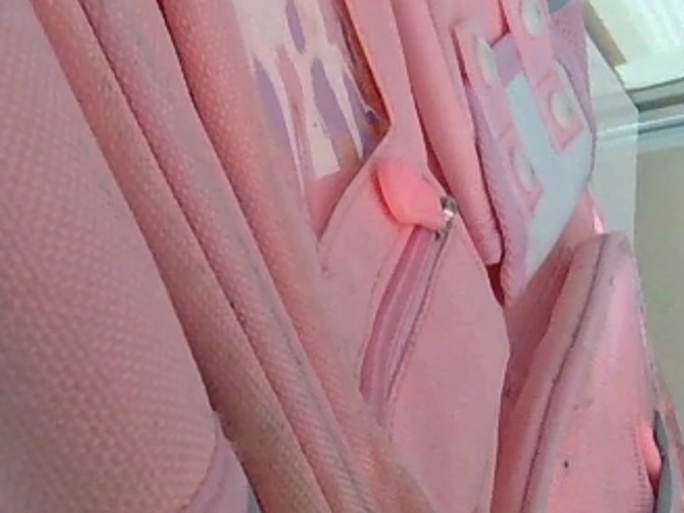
> Along the viewing direction, how far away is the surface at x=211, y=478?
(1) 64 mm
(2) 133 mm
(1) 64 mm
> Is the surface at x=591, y=49 less than 1000 mm away from where the picture was taken?
(1) No
(2) Yes
(2) Yes
> Of the two, the surface at x=36, y=80 and the surface at x=616, y=44, which is closest to the camera?
(1) the surface at x=36, y=80
(2) the surface at x=616, y=44
(1) the surface at x=36, y=80
